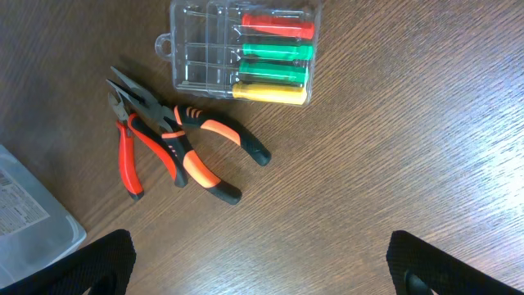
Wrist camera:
Query: you're the gripper. is the pliers at x=177, y=117 less than 400mm from your fingertips?
[A] Yes
[B] No
Result: [A]
